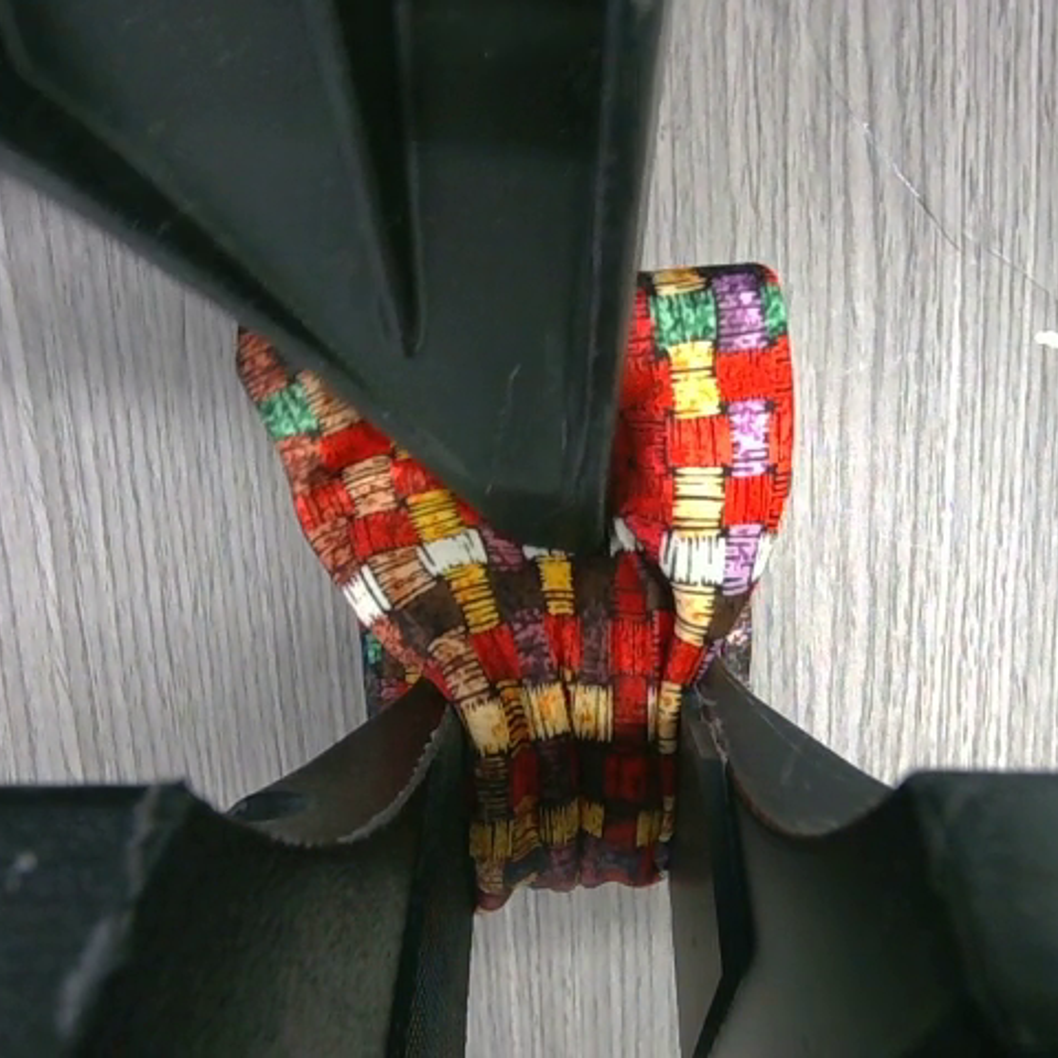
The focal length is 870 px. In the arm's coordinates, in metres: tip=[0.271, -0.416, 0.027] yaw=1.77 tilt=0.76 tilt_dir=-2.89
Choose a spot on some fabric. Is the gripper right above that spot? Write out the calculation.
Fabric: at (565, 655)
Spot straight below the gripper: (584, 639)
Offset right in the image ≈ -0.001 m
Offset up in the image ≈ 0.007 m
Image right, in the arm's axes = (cos(yaw), sin(yaw)) = (cos(1.77), sin(1.77)) = (-0.198, 0.980)
Image up, in the arm's axes = (-sin(yaw), cos(yaw)) = (-0.980, -0.198)
Move = offset right × image right + offset up × image up = -0.001 × (-0.198, 0.980) + 0.007 × (-0.980, -0.198) = (-0.007, -0.002) m
Target = tip + move = (0.271, -0.416) + (-0.007, -0.002) = (0.264, -0.418) m
Distance to move = √((-0.007)² + (-0.002)²) = 0.007 m
Lined up (within 0.02 m)? 0.007 < 0.02, so yes
